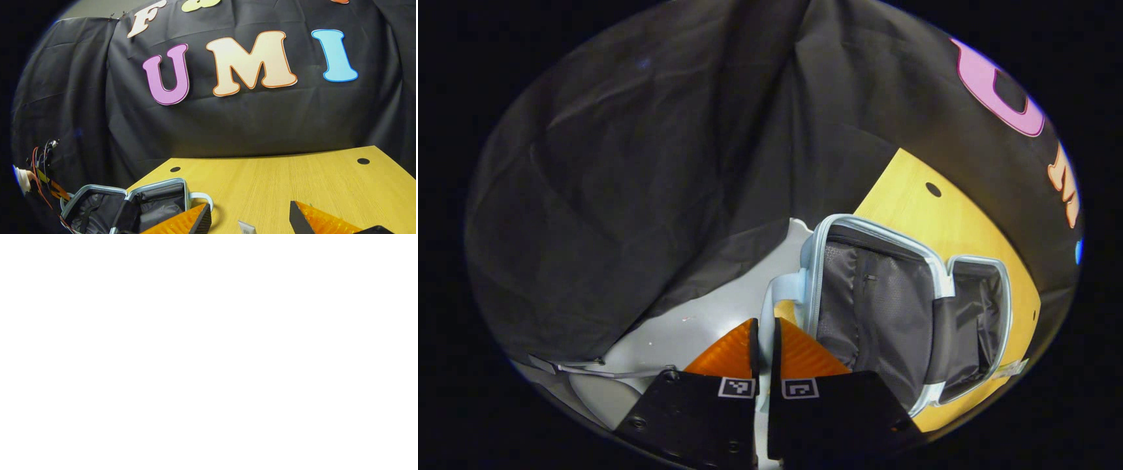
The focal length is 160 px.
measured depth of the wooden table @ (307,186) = 40 cm
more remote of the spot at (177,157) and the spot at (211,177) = the spot at (177,157)
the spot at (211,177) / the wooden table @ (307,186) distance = 39 cm
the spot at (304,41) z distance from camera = 55 cm
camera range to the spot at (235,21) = 67 cm
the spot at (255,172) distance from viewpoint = 59 cm
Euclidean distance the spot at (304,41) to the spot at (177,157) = 95 cm
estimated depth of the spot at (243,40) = 67 cm
